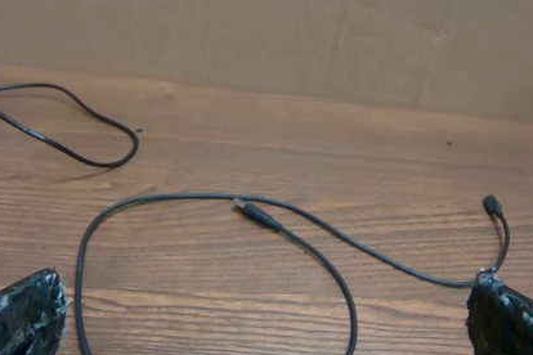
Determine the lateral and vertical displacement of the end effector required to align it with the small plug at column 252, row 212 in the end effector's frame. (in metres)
left by 0.018 / down by 0.142

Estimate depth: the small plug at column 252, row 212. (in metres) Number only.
0.371

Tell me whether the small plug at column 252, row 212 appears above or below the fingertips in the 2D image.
above

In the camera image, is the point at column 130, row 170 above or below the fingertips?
above

